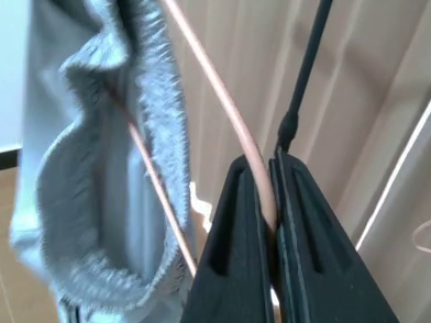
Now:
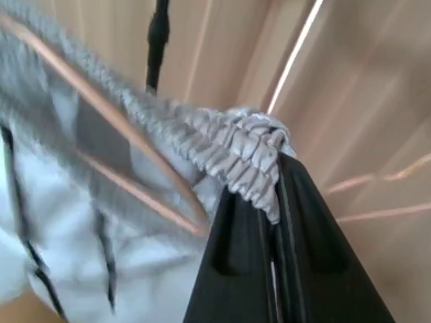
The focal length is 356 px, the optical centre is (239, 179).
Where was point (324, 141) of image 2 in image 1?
out of view
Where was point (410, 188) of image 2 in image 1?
out of view
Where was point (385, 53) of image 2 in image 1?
out of view
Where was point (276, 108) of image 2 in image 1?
[386, 201]
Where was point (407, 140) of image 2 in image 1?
out of view
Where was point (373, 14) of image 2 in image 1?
out of view
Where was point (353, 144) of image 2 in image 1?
out of view
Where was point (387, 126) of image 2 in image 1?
out of view
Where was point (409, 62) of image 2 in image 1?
out of view
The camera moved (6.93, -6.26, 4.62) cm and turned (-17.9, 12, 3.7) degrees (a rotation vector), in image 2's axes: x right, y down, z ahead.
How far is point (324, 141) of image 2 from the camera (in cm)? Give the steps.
Match in image 1: out of view, so can't triangulate
Estimated depth ≈ 70.8 cm
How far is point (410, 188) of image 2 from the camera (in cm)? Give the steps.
Match in image 1: out of view, so can't triangulate
Estimated depth ≈ 66.4 cm
